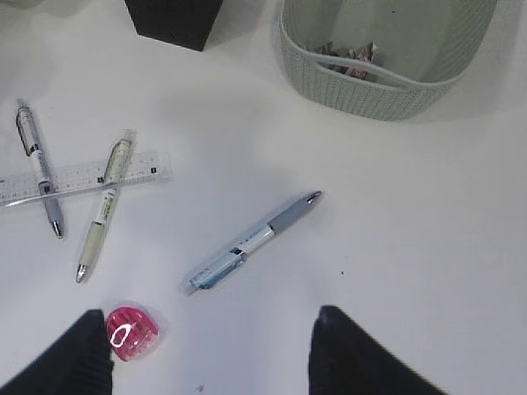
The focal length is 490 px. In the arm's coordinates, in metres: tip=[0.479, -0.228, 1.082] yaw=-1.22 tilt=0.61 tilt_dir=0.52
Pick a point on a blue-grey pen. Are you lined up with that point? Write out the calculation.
Blue-grey pen: at (232, 258)
Where the gripper would land if it went straight down: (241, 308)
Gap right in the picture ≈ -0.006 m
Gap up in the picture ≈ 0.043 m
Picture right, in the arm's axes = (cos(yaw), sin(yaw)) = (cos(-1.22), sin(-1.22)) = (0.344, -0.939)
Picture up, in the arm's axes = (-sin(yaw), cos(yaw)) = (0.939, 0.344)
Move = gap right * picture right + gap up * picture up = -0.006 * (0.344, -0.939) + 0.043 * (0.939, 0.344) = (0.038, 0.020) m
Goal = tip + move = (0.479, -0.228) + (0.038, 0.020) = (0.517, -0.208) m
Distance to move = sqrt(0.038^2 + 0.020^2) = 0.043 m
Lined up (within 0.02 m)? 0.043 >= 0.02, so no
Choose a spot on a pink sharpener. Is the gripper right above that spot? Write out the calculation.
Pink sharpener: at (133, 331)
Where the gripper would land if it went straight down: (241, 308)
Gap right in the picture ≈ -0.088 m
Gap up in the picture ≈ -0.018 m
Picture right, in the arm's axes = (cos(yaw), sin(yaw)) = (cos(-1.22), sin(-1.22)) = (0.344, -0.939)
Picture up, in the arm's axes = (-sin(yaw), cos(yaw)) = (0.939, 0.344)
Move = gap right * picture right + gap up * picture up = -0.088 * (0.344, -0.939) + (-0.018) * (0.939, 0.344) = (-0.047, 0.076) m
Goal = tip + move = (0.479, -0.228) + (-0.047, 0.076) = (0.432, -0.152) m
Distance to move = sqrt((-0.047)^2 + 0.076^2) = 0.089 m
Lined up (within 0.02 m)? 0.089 >= 0.02, so no
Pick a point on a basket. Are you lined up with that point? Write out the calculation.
Basket: at (429, 40)
Where the gripper would land if it went straight down: (241, 308)
Gap right in the picture ≈ 0.178 m
Gap up in the picture ≈ 0.246 m
Picture right, in the arm's axes = (cos(yaw), sin(yaw)) = (cos(-1.22), sin(-1.22)) = (0.344, -0.939)
Picture up, in the arm's axes = (-sin(yaw), cos(yaw)) = (0.939, 0.344)
Move = gap right * picture right + gap up * picture up = 0.178 * (0.344, -0.939) + 0.246 * (0.939, 0.344) = (0.292, -0.083) m
Goal = tip + move = (0.479, -0.228) + (0.292, -0.083) = (0.771, -0.311) m
Distance to move = sqrt(0.292^2 + (-0.083)^2) = 0.304 m
Lined up (within 0.02 m)? 0.304 >= 0.02, so no
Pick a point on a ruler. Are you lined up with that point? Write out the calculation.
Ruler: at (12, 191)
Where the gripper would land if it went straight down: (241, 308)
Gap right in the picture ≈ -0.210 m
Gap up in the picture ≈ 0.109 m
Picture right, in the arm's axes = (cos(yaw), sin(yaw)) = (cos(-1.22), sin(-1.22)) = (0.344, -0.939)
Picture up, in the arm's axes = (-sin(yaw), cos(yaw)) = (0.939, 0.344)
Move = gap right * picture right + gap up * picture up = -0.210 * (0.344, -0.939) + 0.109 * (0.939, 0.344) = (0.030, 0.235) m
Goal = tip + move = (0.479, -0.228) + (0.030, 0.235) = (0.509, 0.007) m
Distance to move = sqrt(0.030^2 + 0.235^2) = 0.237 m
Lined up (within 0.02 m)? 0.237 >= 0.02, so no
